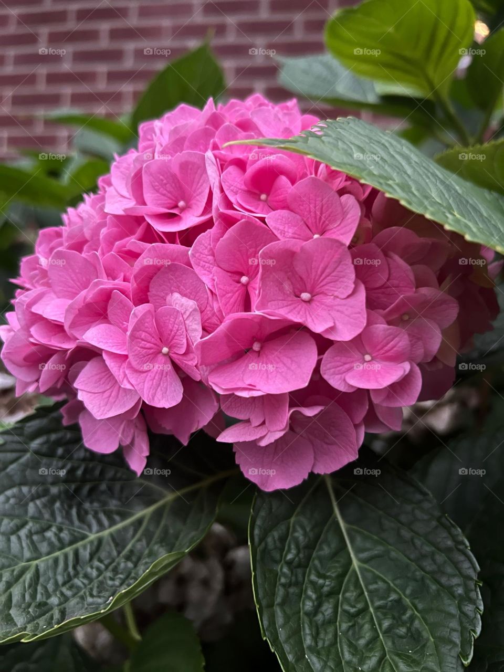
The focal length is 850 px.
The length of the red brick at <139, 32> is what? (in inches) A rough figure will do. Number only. 7
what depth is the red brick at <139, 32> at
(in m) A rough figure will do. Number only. 2.66
